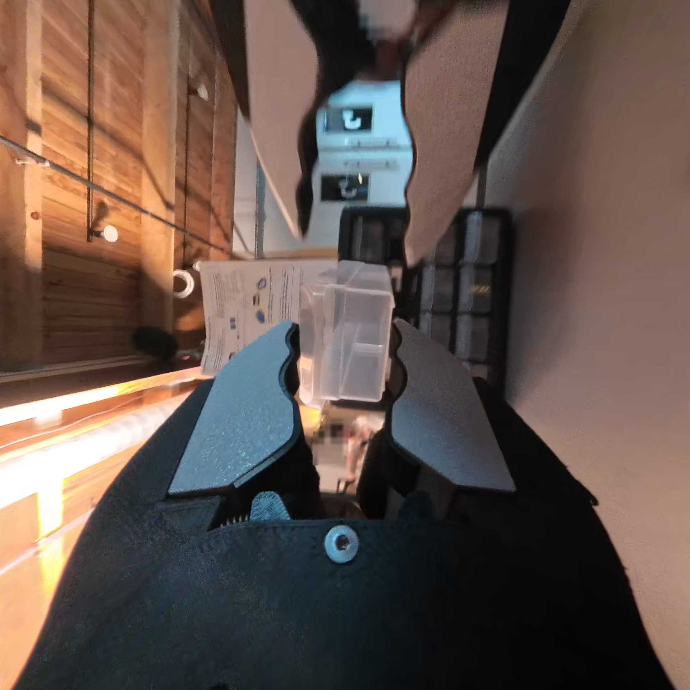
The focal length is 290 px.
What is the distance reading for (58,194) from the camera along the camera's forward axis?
2304 millimetres

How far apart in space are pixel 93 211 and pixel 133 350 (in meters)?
1.366

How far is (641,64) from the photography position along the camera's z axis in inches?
7.35

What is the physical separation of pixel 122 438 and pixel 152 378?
546 millimetres

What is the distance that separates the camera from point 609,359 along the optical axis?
0.196m

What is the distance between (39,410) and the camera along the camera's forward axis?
160.0 centimetres

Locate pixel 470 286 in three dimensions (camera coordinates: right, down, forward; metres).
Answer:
(0.153, -0.071, 0.353)

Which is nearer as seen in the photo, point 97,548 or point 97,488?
point 97,548

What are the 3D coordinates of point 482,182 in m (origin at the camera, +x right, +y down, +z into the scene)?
(0.234, -0.276, 0.492)

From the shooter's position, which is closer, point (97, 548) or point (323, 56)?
point (97, 548)

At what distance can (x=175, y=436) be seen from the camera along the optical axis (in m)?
0.073

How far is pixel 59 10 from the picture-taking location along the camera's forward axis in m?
2.234

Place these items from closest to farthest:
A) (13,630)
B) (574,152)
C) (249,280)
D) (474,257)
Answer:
(574,152) < (474,257) < (249,280) < (13,630)

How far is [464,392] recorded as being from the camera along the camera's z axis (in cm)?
8.6

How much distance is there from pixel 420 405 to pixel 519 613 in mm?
46

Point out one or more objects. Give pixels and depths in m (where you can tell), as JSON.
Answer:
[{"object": "pale worktop", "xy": [597, 261], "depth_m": 0.213}, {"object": "clear plastic drawer", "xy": [345, 336]}, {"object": "black cabinet", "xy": [481, 295], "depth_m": 0.361}]

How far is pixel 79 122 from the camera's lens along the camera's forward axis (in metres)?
2.430

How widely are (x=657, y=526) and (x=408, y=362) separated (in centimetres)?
18.2
